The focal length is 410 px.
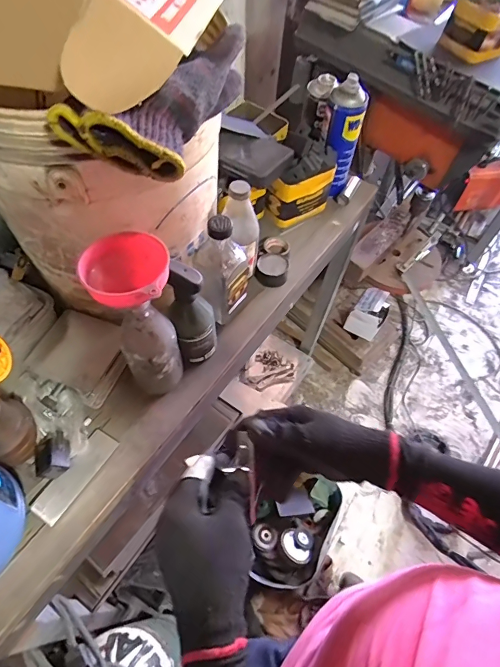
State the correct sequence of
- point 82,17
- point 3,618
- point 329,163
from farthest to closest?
point 329,163, point 3,618, point 82,17

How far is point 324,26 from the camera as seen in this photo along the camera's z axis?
1.00 metres

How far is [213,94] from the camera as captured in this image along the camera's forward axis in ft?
1.14

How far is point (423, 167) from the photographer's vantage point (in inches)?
43.56

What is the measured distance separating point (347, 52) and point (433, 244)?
2.176 feet

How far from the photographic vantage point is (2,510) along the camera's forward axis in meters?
0.40

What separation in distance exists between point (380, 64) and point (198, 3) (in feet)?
2.82

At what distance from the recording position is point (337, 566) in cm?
138.4

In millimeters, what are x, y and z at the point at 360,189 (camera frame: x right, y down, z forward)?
(213, -278, 787)

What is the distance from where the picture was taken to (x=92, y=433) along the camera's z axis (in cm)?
51.7

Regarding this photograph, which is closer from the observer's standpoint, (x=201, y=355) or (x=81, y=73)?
(x=81, y=73)

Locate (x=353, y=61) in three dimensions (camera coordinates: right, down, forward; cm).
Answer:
(25.9, -67.7, 101.8)

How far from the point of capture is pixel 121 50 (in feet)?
0.86

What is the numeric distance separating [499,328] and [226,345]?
1.90 metres

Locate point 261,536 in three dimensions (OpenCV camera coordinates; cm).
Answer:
(3.6, 62.2, 125.4)

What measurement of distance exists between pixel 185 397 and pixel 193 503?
0.609 feet

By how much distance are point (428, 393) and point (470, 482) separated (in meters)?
1.49

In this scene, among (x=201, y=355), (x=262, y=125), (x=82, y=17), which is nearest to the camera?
(x=82, y=17)

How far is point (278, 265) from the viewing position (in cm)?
64.9

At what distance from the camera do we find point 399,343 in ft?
6.10

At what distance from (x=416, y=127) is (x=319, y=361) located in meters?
0.99

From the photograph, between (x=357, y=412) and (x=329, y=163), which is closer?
(x=329, y=163)

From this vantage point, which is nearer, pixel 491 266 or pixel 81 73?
pixel 81 73
